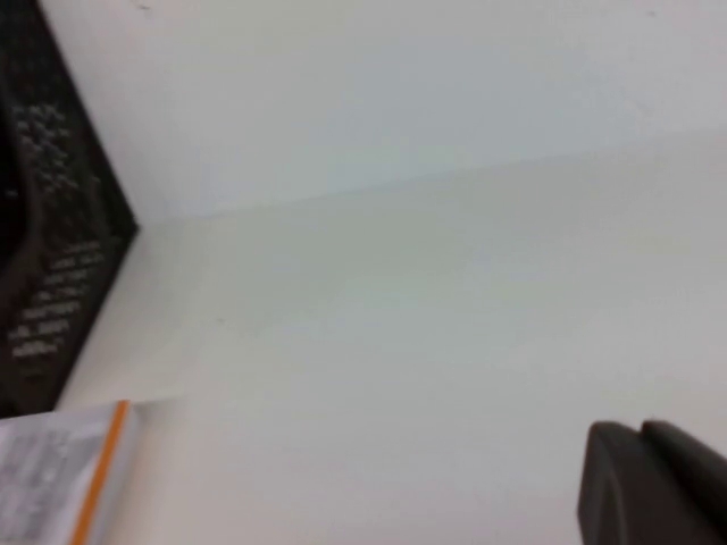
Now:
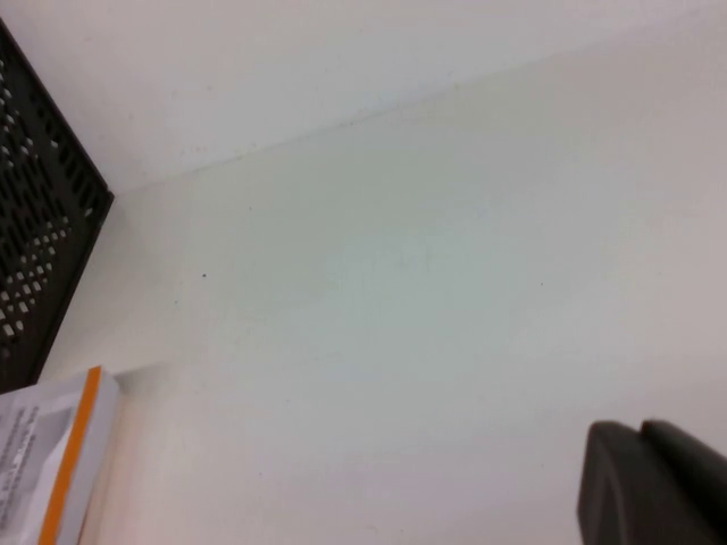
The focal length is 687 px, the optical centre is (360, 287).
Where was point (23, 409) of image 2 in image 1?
[53, 432]
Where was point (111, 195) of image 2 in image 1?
[139, 227]
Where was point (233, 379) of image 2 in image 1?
[242, 424]
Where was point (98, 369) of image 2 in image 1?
[124, 402]
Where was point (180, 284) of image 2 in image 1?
[198, 324]
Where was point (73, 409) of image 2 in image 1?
[101, 437]
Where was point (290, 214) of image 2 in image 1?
[303, 272]
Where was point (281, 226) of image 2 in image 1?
[294, 283]
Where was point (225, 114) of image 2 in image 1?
[254, 169]
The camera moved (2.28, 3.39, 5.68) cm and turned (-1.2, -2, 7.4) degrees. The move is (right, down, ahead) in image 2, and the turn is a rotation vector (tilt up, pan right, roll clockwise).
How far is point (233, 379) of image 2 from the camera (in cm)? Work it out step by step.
Match in image 1: (242, 424)
Lens distortion: small
With the camera's turn undone = (242, 424) rotated by (1.2, 2, -7.4) degrees = (284, 421)
Parallax in x = 284 - 233 = 51 px
Pixels from centre = 284 - 360 = -76 px
Depth = (focal length * move right - pixels from centre * move ahead) / parallax = (687 * 2.28 - (-76) * 5.68) / 51 = (1566.36 - (-431.68)) / 51 = 1998.04 / 51 = 39.2 cm
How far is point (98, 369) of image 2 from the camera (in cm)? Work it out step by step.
Match in image 1: (124, 402)
Lens distortion: small
With the camera's turn undone = (124, 402) rotated by (1.2, 2, -7.4) degrees = (167, 414)
Parallax in x = 167 - 98 = 69 px
Pixels from centre = 167 - 360 = -193 px
Depth = (focal length * move right - pixels from centre * move ahead) / parallax = (687 * 2.28 - (-193) * 5.68) / 69 = (1566.36 - (-1096.24)) / 69 = 2662.6 / 69 = 38.6 cm
